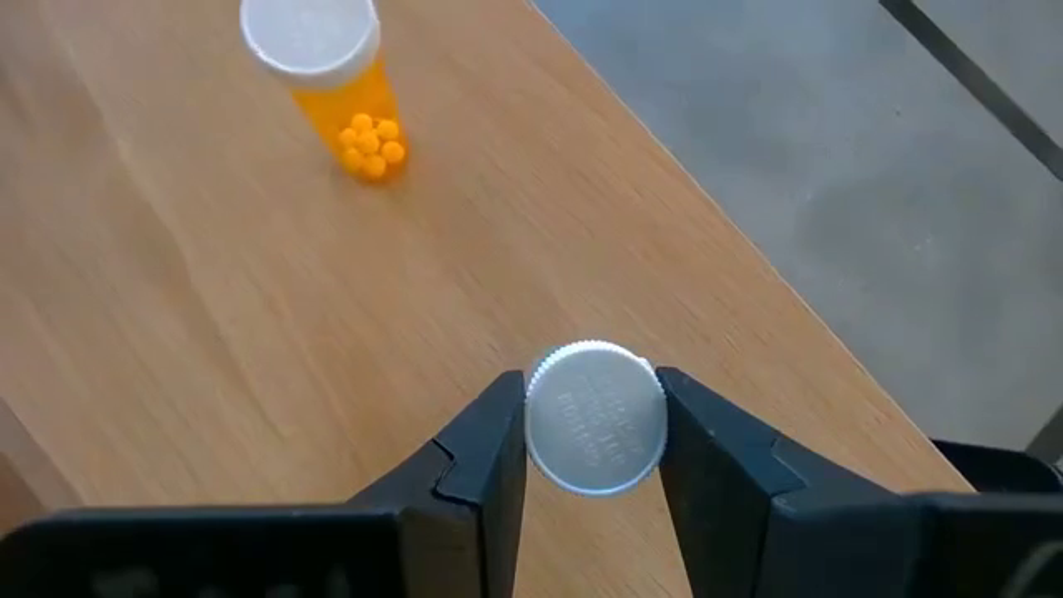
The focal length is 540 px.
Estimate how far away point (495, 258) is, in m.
0.166
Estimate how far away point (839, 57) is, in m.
1.335
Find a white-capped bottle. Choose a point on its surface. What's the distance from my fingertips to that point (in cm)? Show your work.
Where the fingertips would meet: pixel (593, 390), depth ≈ 10.9 cm
White-capped bottle: pixel (593, 414), depth ≈ 9.4 cm
Ahead = object depth - fingertip depth = 9.4 - 10.9 = -1.5 cm
Right of the fingertips ≈ -0.1 cm
Down from the fingertips ≈ 0.2 cm
Straight-line distance = √(ahead² + right² + down²) = √((-1.5)² + (-0.1)² + 0.2²) = 1.5 cm
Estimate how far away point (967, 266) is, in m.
1.282
